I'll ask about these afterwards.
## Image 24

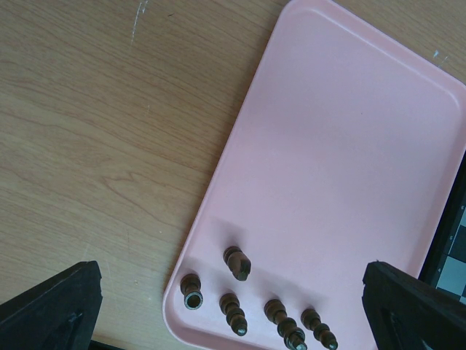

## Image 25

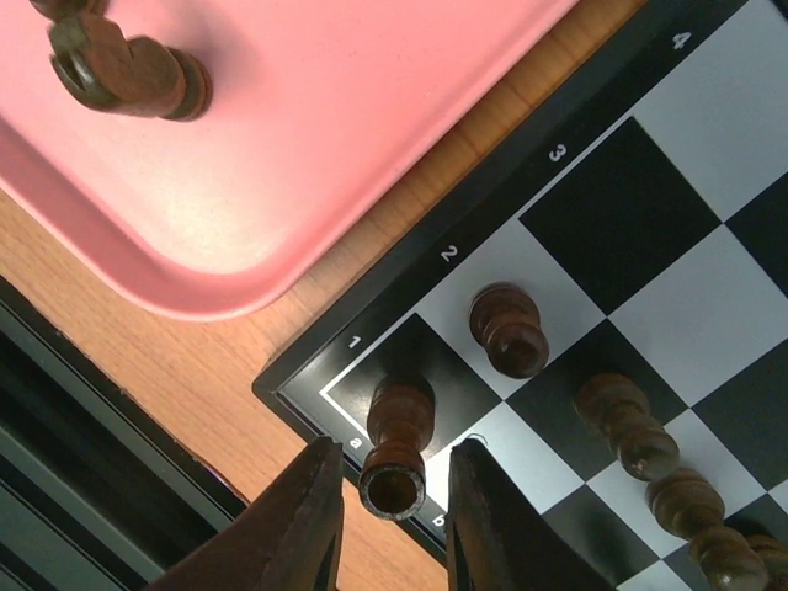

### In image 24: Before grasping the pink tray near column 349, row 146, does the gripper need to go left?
No.

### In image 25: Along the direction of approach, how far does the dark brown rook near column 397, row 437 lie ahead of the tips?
0.9 centimetres.

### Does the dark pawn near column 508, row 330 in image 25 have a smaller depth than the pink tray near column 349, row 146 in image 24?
Yes.

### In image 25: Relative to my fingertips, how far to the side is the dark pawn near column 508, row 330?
Right by 2.0 centimetres.

